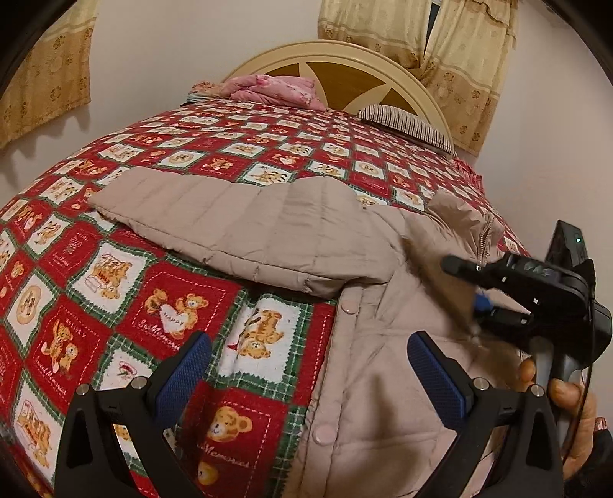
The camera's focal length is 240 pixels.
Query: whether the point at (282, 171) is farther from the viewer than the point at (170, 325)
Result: yes
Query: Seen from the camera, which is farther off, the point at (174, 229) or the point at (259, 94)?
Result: the point at (259, 94)
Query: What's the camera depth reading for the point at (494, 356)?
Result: around 17.1 centimetres
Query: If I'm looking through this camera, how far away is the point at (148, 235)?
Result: around 21.6 centimetres
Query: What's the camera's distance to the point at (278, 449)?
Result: around 11.7 centimetres
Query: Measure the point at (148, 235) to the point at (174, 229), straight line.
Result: around 3.4 centimetres
